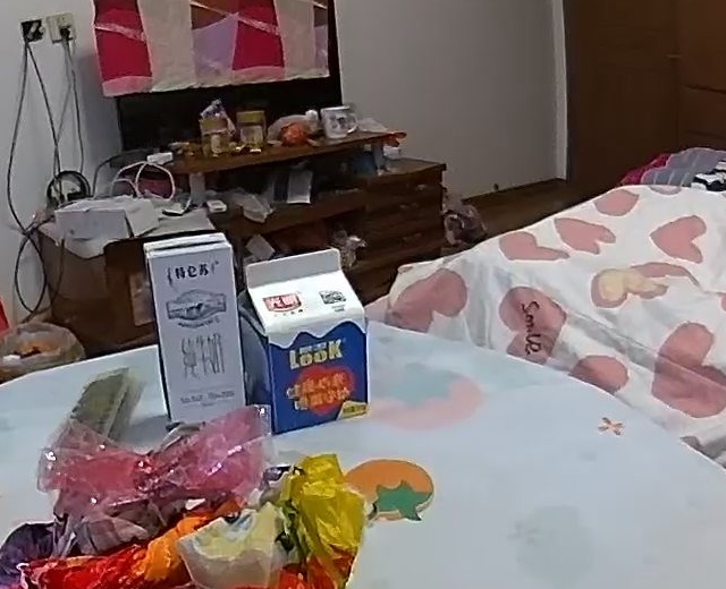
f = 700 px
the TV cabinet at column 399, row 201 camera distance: 8.6 feet
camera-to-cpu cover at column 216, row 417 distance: can't see any cpu cover
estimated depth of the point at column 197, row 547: 0.9 feet
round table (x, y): column 539, row 555
